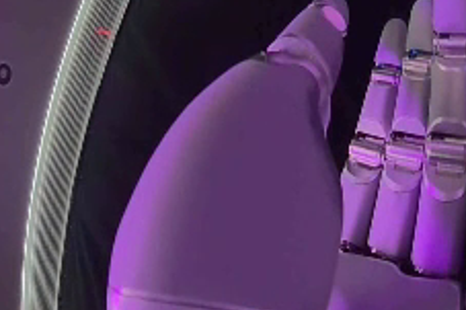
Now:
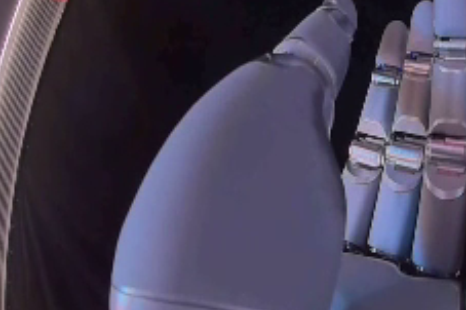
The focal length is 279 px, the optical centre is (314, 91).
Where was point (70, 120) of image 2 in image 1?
[123, 153]
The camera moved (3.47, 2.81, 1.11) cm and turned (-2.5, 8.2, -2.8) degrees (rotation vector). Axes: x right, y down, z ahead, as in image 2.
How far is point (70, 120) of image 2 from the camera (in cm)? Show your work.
In image 1: (123, 153)
Lens distortion: too large to triangulate
Estimated depth ≈ 76.1 cm
